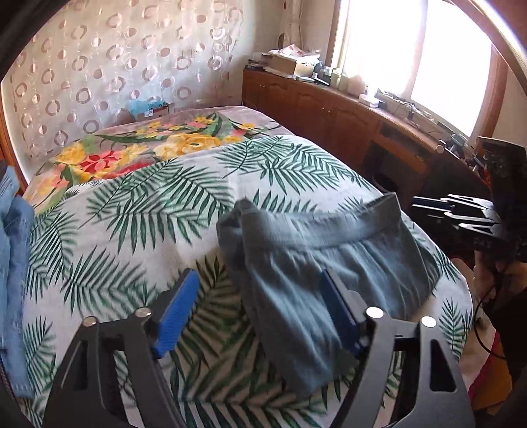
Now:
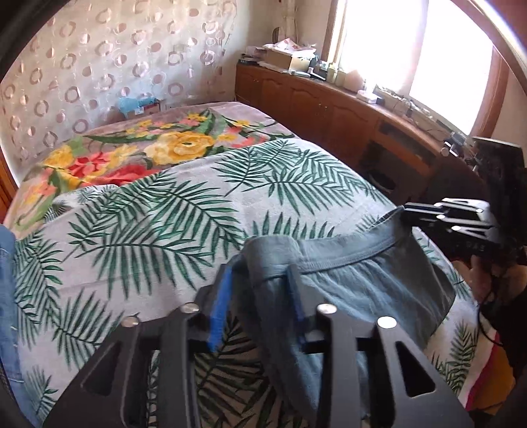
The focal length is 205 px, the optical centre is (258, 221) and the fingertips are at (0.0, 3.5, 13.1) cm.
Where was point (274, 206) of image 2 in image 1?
[264, 186]
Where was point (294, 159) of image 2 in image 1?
[286, 151]
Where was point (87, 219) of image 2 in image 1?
[104, 195]
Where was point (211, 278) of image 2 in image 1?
[206, 237]
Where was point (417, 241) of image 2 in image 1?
[404, 224]
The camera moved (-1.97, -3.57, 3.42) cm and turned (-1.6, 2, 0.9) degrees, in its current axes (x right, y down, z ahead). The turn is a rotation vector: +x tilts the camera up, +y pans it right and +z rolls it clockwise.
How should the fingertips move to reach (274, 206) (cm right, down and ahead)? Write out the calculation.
Match in image 1: (264, 186)
Lens distortion: small
With the camera's turn undone = (264, 186) rotated by (1.6, -2, -0.9) degrees = (256, 180)
Disparity in y = 180 - 206 = -26 px
Pixels from centre = 180 - 221 = -41 px
Depth = (focal length * move down - pixels from centre * move ahead) / disparity = (205 * (-3.57) - (-41) * 3.42) / (-26) = (-731.85 - (-140.22)) / (-26) = -591.63 / (-26) = 22.8 cm
Right of the camera = (x - centre x) * depth / focal length = (274 - 258) * 22.8 / 205 = 1.8 cm
Down from the camera = (y - centre y) * depth / focal length = (206 - 221) * 22.8 / 205 = -1.7 cm
Offset = (right, down, depth) - fingertips = (1.8, -1.7, 22.8) - (0.0, 3.5, 13.1) = (1.8, -5.2, 9.7) cm
Would the fingertips close on that exact spot? no
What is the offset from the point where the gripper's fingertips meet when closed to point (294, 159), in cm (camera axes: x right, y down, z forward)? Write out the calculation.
Match in image 1: (286, 151)
Lens distortion: small
With the camera's turn undone = (286, 151) rotated by (1.6, -2, -0.9) degrees = (278, 144)
Disparity in x = 278 - 294 = -16 px
Pixels from centre = 278 - 258 = 20 px
Depth = (focal length * move right - pixels from centre * move ahead) / disparity = (205 * (-1.97) - 20 * 3.42) / (-16) = (-403.85 - 68.4) / (-16) = -472.25 / (-16) = 29.5 cm
Right of the camera ≈ 5.4 cm
Down from the camera ≈ -9.3 cm
Offset = (right, down, depth) - fingertips = (5.4, -9.3, 29.5) - (0.0, 3.5, 13.1) = (5.4, -12.8, 16.4) cm
Would the fingertips close on that exact spot? no
